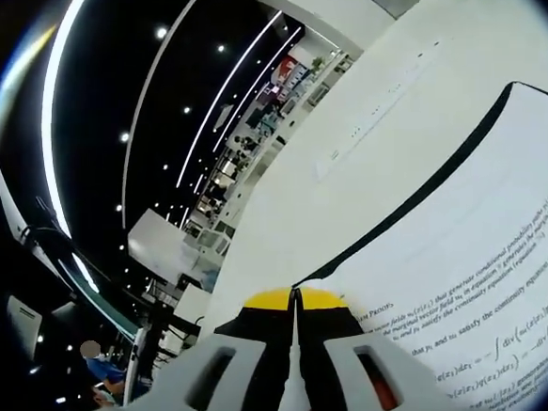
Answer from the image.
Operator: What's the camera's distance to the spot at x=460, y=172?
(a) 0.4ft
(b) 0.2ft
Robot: (b) 0.2ft
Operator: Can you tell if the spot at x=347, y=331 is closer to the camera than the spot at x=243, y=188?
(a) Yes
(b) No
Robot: (a) Yes
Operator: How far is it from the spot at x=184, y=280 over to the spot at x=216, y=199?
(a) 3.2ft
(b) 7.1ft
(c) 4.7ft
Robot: (b) 7.1ft
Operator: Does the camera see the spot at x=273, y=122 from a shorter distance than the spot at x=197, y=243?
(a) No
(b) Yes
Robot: (a) No
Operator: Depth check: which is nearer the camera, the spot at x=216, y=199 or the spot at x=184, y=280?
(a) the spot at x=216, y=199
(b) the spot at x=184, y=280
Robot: (b) the spot at x=184, y=280
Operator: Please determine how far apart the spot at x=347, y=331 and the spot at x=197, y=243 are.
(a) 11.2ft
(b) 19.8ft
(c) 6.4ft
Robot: (a) 11.2ft
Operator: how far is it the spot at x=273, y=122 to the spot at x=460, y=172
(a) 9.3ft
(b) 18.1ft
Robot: (b) 18.1ft
